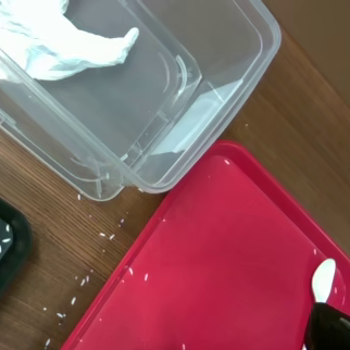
Q: distance left right from fingers to the crumpled white tissue located at (62, 44) in m? Leave out the unit. Count left as positive.
A: 0.066
Q: how far forward must the claw go to be level with the crumpled white tissue located at (62, 44)
Give it in m. Leave out the unit.
A: 0.260
Q: In the camera on the hand, the crumpled white tissue located at (62, 44) is how much up or down from the gripper center line in m? Leave out the unit. Positive means down.
A: -0.056
